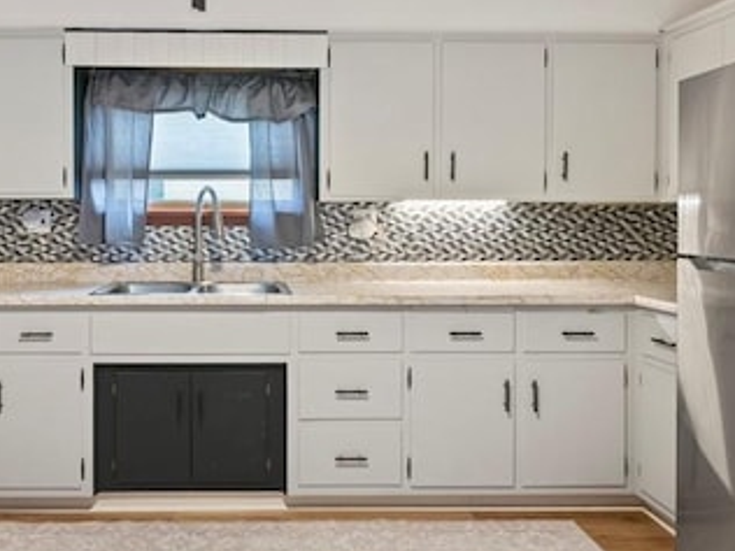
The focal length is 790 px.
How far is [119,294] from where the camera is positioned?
3.40m

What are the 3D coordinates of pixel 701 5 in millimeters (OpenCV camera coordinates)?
(1553, -1287, 3966)

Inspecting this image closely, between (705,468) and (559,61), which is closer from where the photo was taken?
(705,468)

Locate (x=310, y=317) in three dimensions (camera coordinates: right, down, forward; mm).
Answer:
(-254, 177, 3415)

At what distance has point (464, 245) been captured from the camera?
13.4 feet

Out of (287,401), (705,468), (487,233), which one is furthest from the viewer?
(487,233)

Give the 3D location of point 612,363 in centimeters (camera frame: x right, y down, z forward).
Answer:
(103, 37, 364)

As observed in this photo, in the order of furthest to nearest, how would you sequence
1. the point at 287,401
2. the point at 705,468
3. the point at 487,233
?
1. the point at 487,233
2. the point at 287,401
3. the point at 705,468

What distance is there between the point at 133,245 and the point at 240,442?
1106 mm

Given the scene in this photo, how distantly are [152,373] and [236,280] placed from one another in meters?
0.74

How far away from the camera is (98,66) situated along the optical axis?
11.5 ft

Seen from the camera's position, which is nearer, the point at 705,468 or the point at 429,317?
the point at 705,468

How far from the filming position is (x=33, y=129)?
3.45 m

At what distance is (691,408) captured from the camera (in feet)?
9.22

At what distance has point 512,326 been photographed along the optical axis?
3.56 m

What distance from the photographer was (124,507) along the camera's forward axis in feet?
10.9

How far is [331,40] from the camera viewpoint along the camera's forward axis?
12.0ft

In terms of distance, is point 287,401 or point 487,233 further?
point 487,233

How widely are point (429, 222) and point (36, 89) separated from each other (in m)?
2.02

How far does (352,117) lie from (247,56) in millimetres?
568

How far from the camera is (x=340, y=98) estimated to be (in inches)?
145

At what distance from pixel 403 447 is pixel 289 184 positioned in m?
1.34

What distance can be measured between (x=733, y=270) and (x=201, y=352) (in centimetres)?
198
